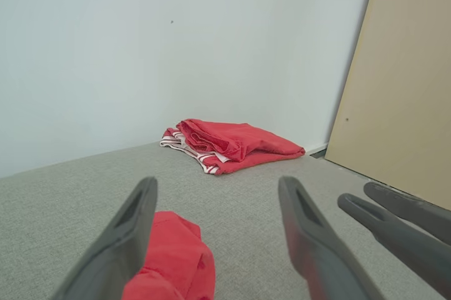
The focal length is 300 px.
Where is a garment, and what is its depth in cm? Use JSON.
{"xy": [231, 146], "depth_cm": 46.6}
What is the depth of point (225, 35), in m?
0.76
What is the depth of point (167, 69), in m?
0.69
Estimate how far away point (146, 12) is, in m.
0.60
